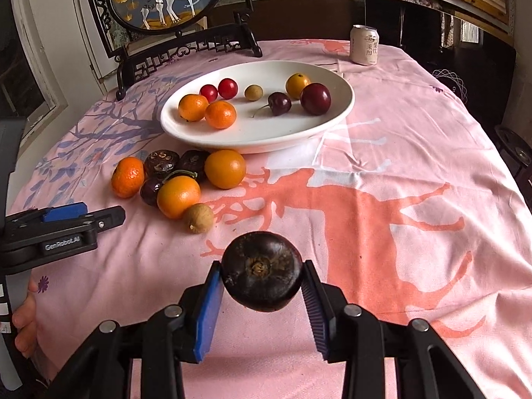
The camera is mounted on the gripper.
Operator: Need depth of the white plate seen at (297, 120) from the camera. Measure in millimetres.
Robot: Roughly 265 mm.
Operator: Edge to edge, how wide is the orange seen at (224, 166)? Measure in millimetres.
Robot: Roughly 38 mm.
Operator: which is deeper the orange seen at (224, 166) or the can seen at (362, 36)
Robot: The can.
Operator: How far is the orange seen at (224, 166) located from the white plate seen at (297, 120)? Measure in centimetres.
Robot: Roughly 12.2 cm.
